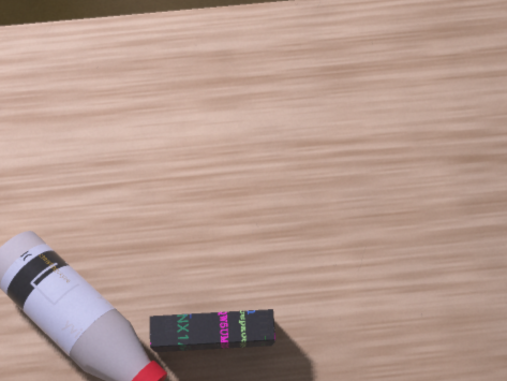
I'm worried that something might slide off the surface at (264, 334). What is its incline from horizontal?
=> 1°
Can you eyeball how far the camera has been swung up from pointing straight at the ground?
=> 20°
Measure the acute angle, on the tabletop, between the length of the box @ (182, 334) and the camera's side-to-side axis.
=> 4°
